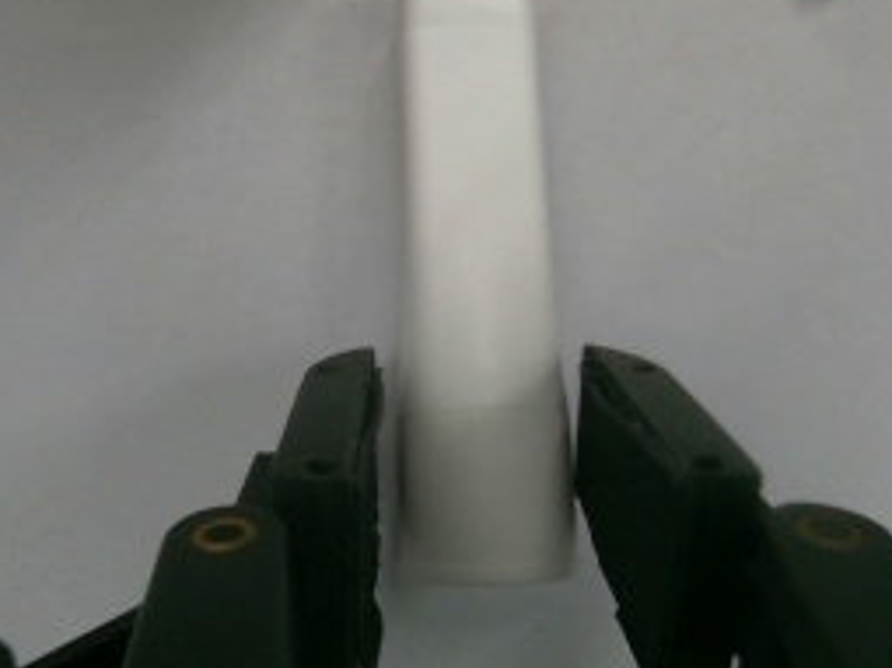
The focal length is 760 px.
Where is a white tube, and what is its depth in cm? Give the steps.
Location: (484, 410)
Edges: (407, 269), (547, 269)
Apparent span = 547 - 407 = 140 px
Actual span: about 1.9 cm
Distance = focal length * actual span / apparent span = 760 * 1.9 / 140 = 10.3 cm
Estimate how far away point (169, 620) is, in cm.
5.7
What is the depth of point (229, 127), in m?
0.124
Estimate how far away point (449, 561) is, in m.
0.083
